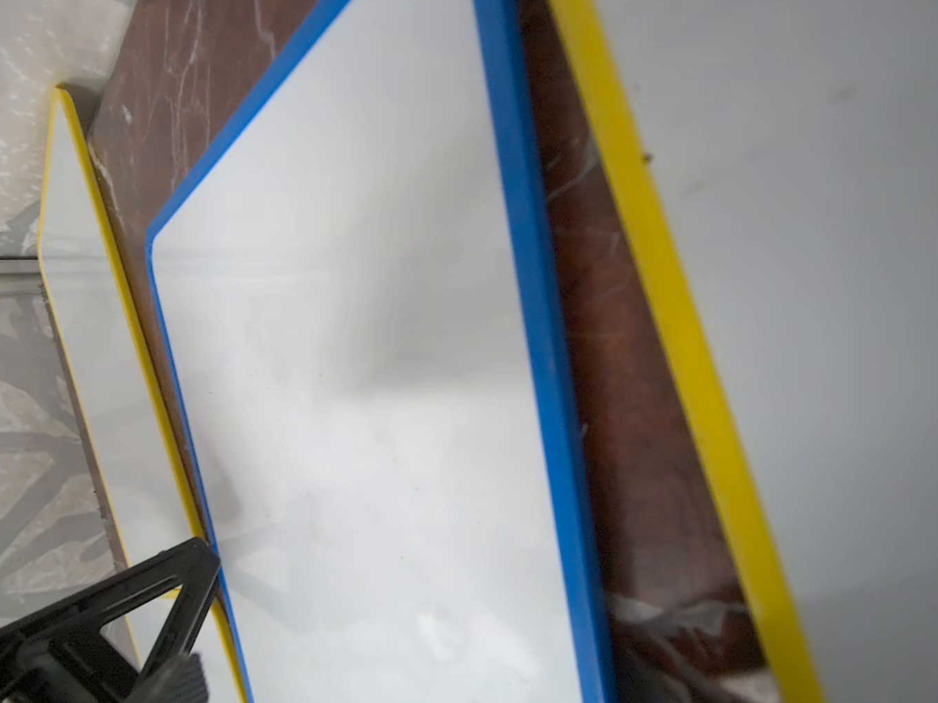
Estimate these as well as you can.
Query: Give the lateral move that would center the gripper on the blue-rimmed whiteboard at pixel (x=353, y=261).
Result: Left by 1.5 cm.
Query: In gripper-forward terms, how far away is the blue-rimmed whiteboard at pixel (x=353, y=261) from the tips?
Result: 6.8 cm.
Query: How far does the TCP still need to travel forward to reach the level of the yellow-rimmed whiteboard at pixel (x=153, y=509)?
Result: 19.8 cm.
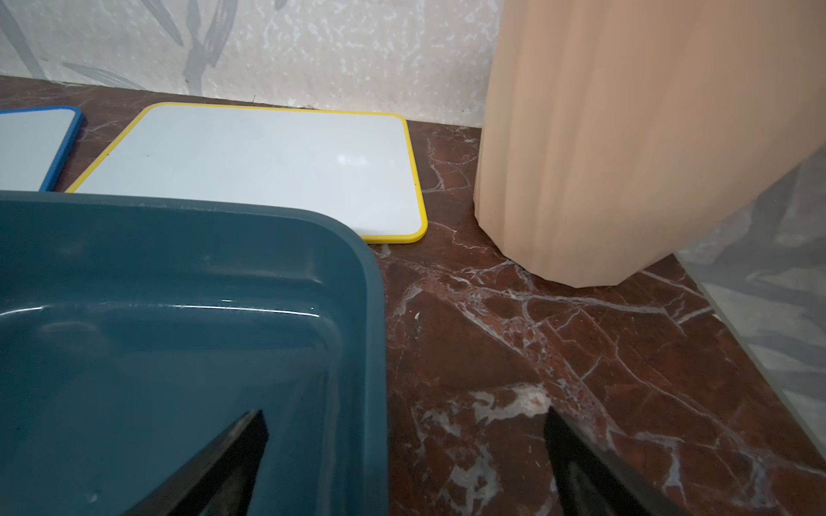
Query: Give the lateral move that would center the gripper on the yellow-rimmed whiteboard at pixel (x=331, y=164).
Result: Left by 7.8 cm.
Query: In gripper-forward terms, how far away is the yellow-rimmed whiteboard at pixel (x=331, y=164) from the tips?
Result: 25.1 cm.
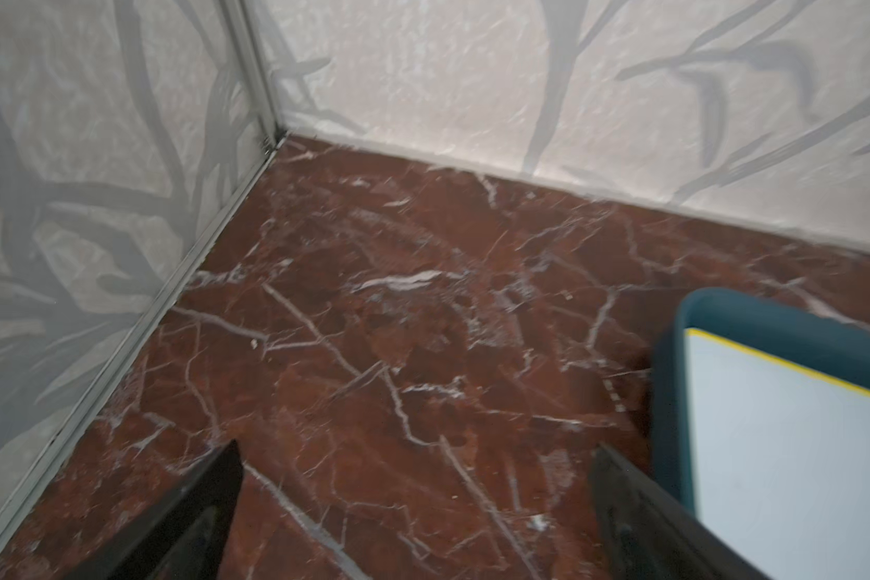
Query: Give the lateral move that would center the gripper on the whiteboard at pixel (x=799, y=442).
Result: Right by 34.1 cm.
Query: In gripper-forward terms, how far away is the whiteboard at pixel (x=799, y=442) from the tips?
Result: 14.5 cm.
